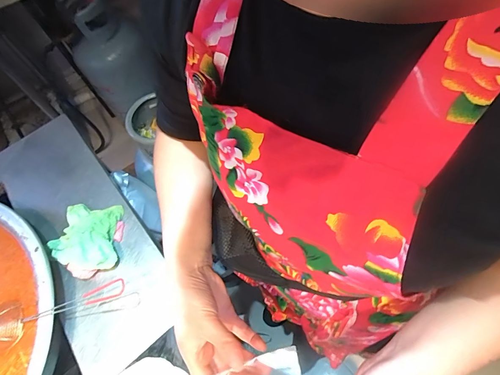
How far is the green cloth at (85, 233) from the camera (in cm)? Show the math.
Edge pixels: (47, 244), (113, 244)
True size: about 12.8 cm
Size in the image = 113 - 47 = 66 px
Focal length: about 310 px
Depth = focal length * true size / size in the image = 310 * 12.8 / 66 = 60.1 cm
